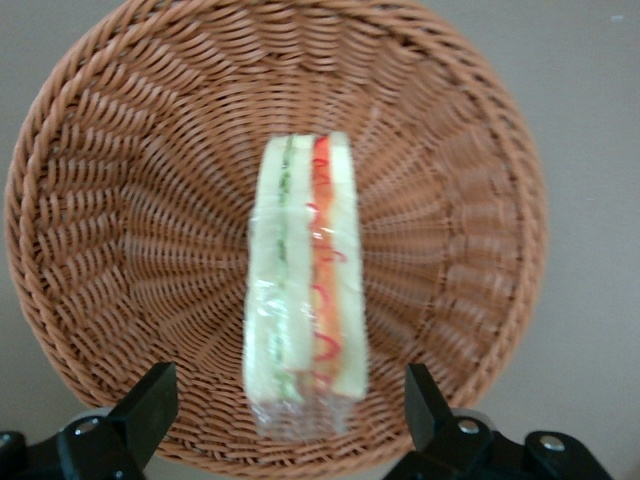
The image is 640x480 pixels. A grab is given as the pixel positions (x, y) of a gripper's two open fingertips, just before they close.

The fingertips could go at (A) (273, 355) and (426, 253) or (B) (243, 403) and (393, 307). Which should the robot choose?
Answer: B

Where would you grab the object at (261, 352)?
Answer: [[233, 311], [375, 304]]

